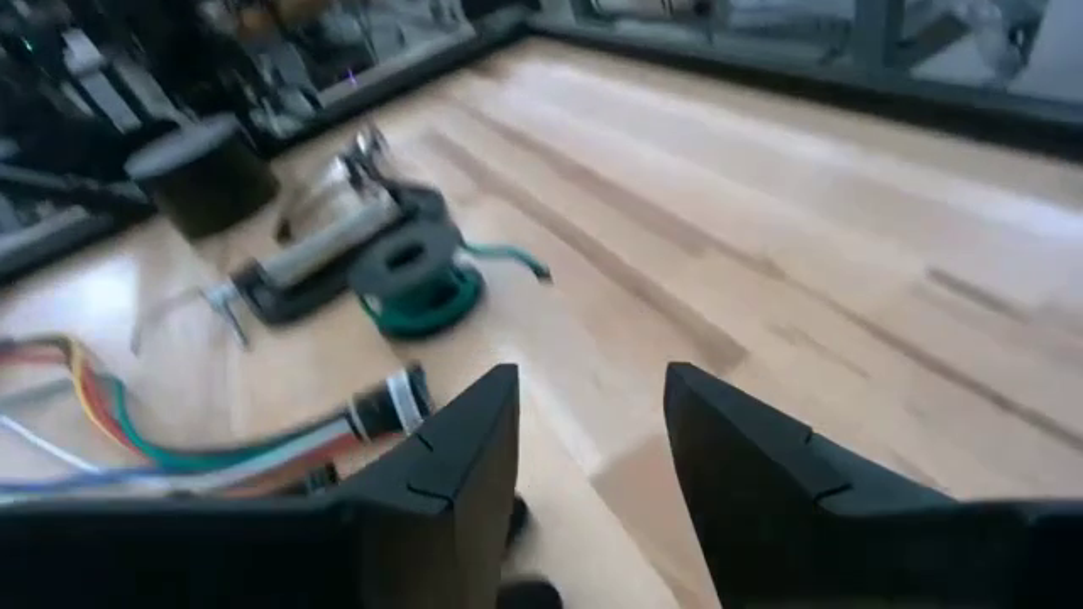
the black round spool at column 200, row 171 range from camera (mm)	470
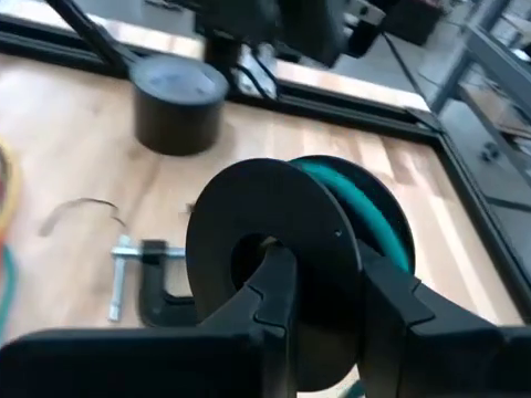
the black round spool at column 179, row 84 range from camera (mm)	398
